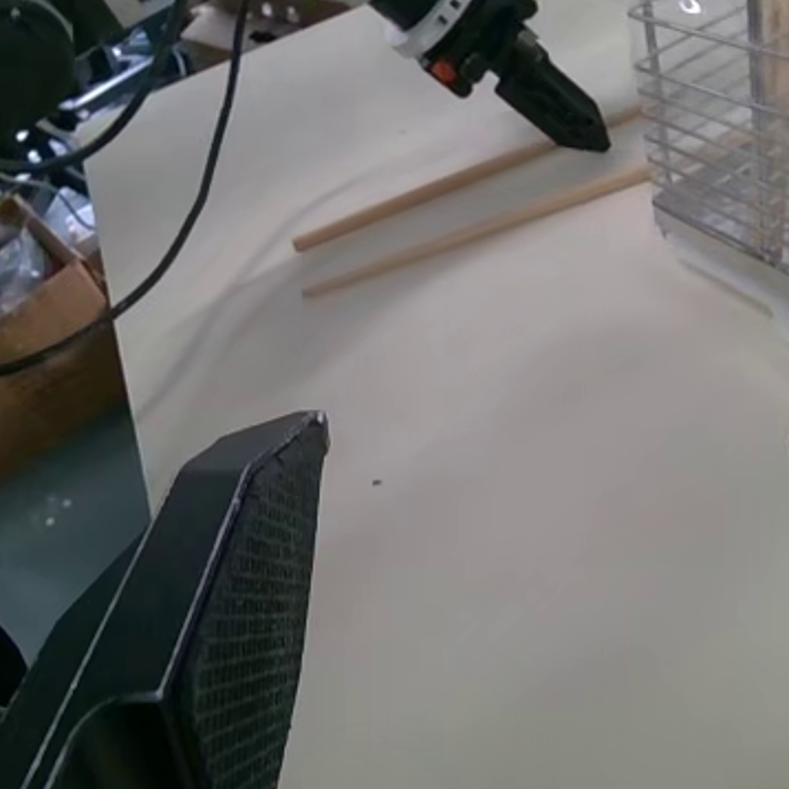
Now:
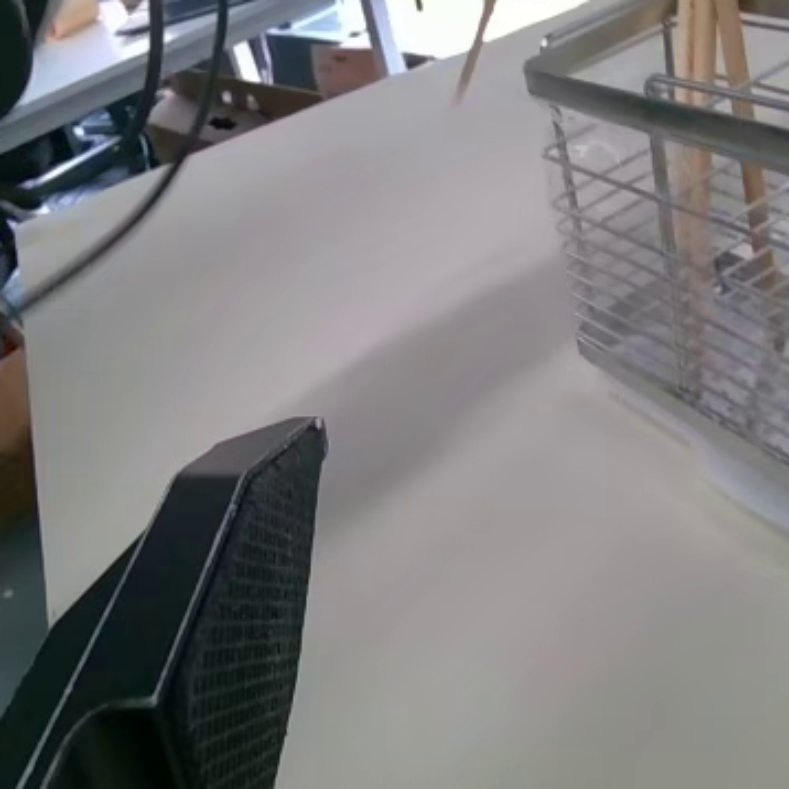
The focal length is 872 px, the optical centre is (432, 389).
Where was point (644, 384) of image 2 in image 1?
[723, 251]
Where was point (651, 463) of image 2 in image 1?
[731, 325]
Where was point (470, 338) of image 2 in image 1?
[543, 215]
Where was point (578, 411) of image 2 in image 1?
[655, 279]
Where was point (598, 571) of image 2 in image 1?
[682, 423]
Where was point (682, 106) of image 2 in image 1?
out of view
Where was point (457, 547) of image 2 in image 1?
[541, 405]
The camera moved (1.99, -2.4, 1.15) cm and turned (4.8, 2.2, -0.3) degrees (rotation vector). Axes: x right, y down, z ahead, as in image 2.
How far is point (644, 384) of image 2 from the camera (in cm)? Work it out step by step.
In image 1: (723, 251)
Lens distortion: small
Corrected for the turn = (723, 251) rotated by (-4.8, -2.2, 0.3) degrees = (684, 328)
Disparity in y = 328 − 384 = -56 px
Pixels from centre = 328 − 389 = -61 px
Depth = (focal length × move down − pixels from centre × move ahead) / disparity = (872 × (-2.4) − (-61) × 1.15) / (-56) = (-2092.8 − (-70.15)) / (-56) = -2022.65 / (-56) = 36.1 cm
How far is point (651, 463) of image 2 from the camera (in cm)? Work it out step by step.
In image 1: (731, 325)
Lens distortion: small
Corrected for the turn = (731, 325) rotated by (-4.8, -2.2, 0.3) degrees = (693, 400)
Disparity in y = 400 − 463 = -63 px
Pixels from centre = 400 − 389 = 11 px
Depth = (focal length × move down − pixels from centre × move ahead) / disparity = (872 × (-2.4) − 11 × 1.15) / (-63) = (-2092.8 − 12.65) / (-63) = -2105.45 / (-63) = 33.4 cm
